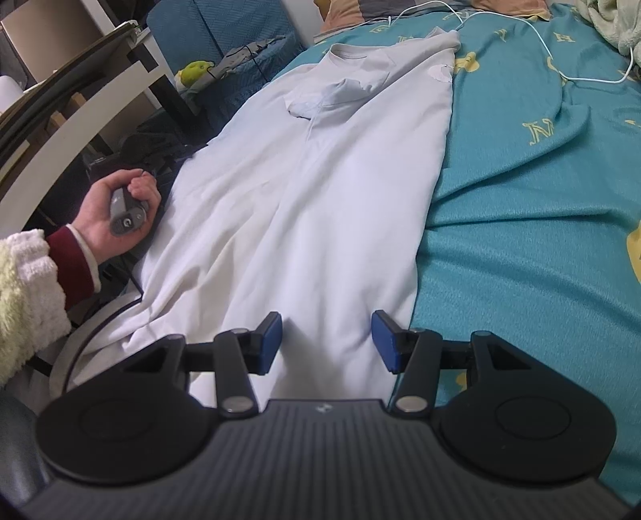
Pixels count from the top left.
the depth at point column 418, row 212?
Roughly 0.193m.

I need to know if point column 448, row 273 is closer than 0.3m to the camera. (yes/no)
Yes.

